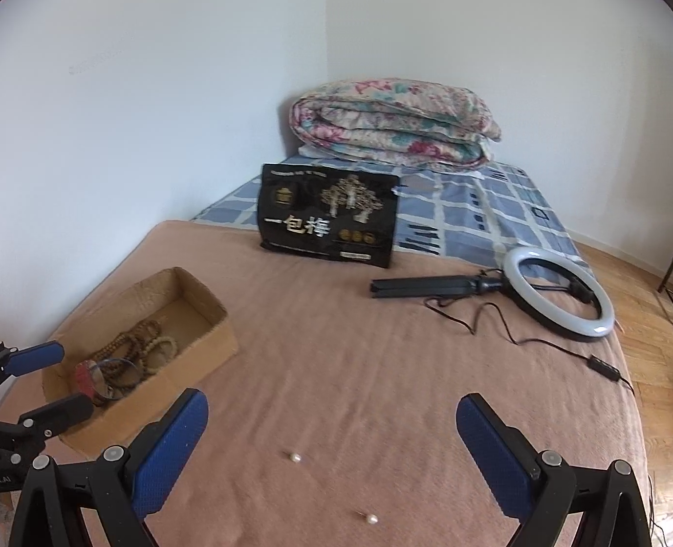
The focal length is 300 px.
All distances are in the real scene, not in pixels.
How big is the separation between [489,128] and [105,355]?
1151 millimetres

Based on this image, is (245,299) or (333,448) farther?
(245,299)

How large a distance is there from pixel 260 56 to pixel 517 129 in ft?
3.878

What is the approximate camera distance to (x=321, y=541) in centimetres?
18.0

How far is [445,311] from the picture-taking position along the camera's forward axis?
416 mm

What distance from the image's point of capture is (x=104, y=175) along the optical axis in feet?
1.469

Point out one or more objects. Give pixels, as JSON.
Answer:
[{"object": "ring light", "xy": [562, 301]}]

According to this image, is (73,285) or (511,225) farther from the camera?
(511,225)

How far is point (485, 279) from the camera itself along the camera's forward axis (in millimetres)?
439

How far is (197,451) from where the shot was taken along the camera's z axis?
0.245 meters

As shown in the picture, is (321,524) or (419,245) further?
(419,245)

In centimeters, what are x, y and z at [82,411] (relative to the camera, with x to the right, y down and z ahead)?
(-15.3, 7.8, 11.7)

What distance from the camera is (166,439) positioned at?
7.1 cm

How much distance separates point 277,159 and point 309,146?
0.132 m

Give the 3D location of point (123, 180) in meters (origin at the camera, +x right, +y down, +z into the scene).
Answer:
(-0.443, -0.210, 0.496)

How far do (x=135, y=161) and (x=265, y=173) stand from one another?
1.048ft

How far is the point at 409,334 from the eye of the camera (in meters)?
0.381

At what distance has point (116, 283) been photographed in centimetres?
47.1
